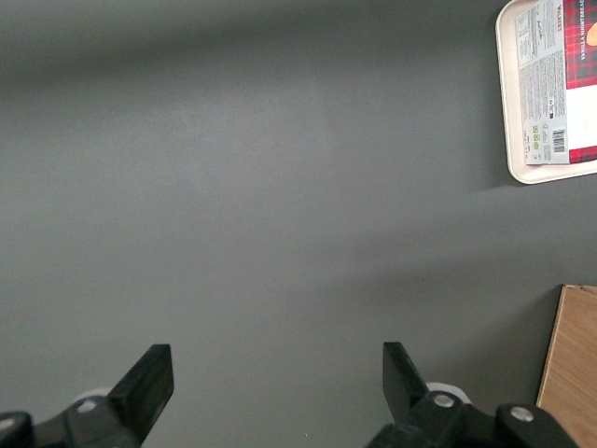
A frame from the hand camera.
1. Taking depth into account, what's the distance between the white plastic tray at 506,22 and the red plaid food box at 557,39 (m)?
Just about 0.097 m.
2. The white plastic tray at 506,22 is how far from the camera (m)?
It's roughly 0.487 m from the lens.
